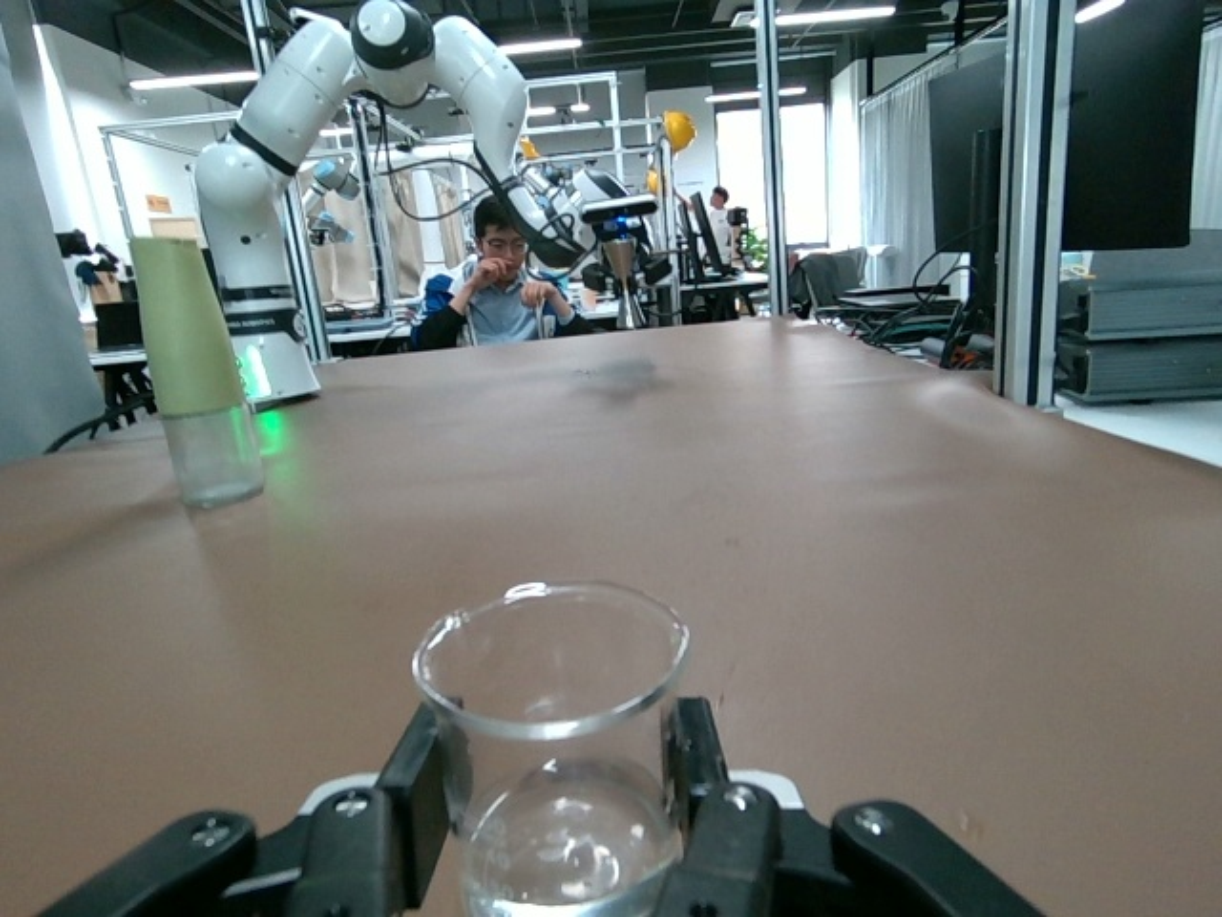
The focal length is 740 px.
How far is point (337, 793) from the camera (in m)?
0.117
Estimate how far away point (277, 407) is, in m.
1.202
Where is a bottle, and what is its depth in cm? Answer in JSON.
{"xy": [193, 367], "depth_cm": 63.3}
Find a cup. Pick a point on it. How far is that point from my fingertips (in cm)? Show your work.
Where the fingertips would meet: pixel (566, 731), depth ≈ 16.4 cm
Cup: pixel (545, 682), depth ≈ 16.7 cm
Ahead = object depth - fingertip depth = 16.7 - 16.4 = 0.3 cm
Right of the fingertips ≈ -0.5 cm
Down from the fingertips ≈ -1.0 cm
Straight-line distance = sqrt(ahead^2 + right^2 + down^2) = sqrt(0.3^2 + (-0.5)^2 + (-1.0)^2) = 1.2 cm
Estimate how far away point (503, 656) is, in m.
0.164
